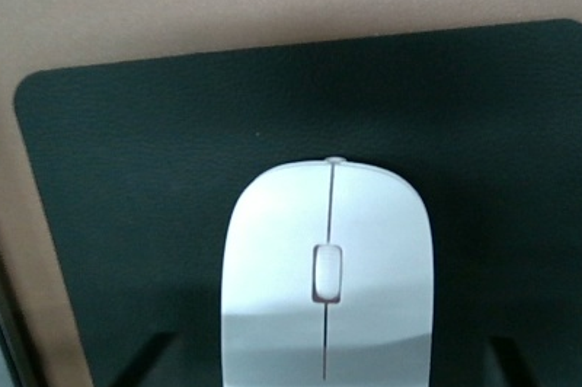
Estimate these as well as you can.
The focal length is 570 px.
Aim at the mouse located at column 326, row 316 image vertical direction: up
